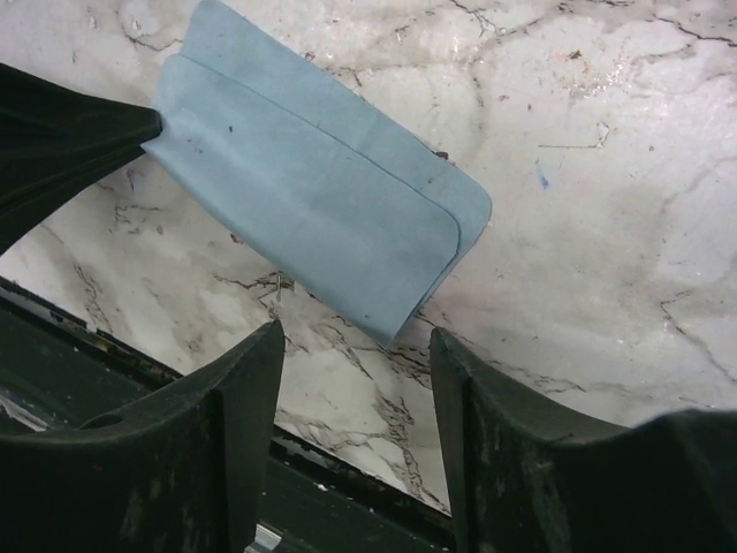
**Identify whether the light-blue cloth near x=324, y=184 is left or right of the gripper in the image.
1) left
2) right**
1)

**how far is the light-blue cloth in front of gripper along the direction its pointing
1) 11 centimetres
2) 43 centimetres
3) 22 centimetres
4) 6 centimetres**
4)

